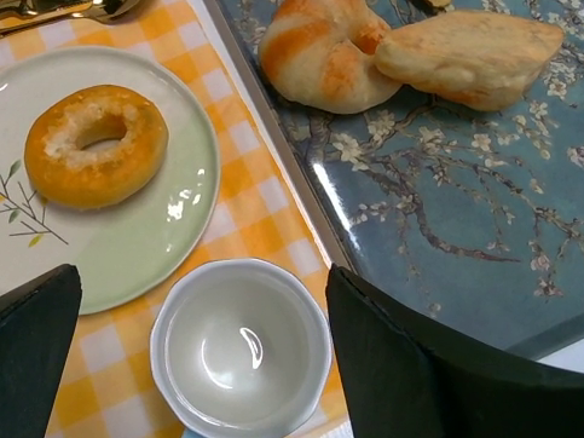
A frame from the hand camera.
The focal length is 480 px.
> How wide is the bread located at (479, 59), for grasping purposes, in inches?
Measured across, the bread located at (479, 59) comes to 2.6 inches.
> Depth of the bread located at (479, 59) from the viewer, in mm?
From the lens, the bread located at (479, 59) is about 315 millimetres away.
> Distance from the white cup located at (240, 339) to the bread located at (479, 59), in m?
Measured in 3D, the distance from the bread located at (479, 59) to the white cup located at (240, 339) is 0.246 metres.
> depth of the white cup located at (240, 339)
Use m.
Looking through the camera, the white cup located at (240, 339) is about 0.307 metres away.
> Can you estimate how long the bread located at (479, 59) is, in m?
In real life, the bread located at (479, 59) is about 0.112 metres long.
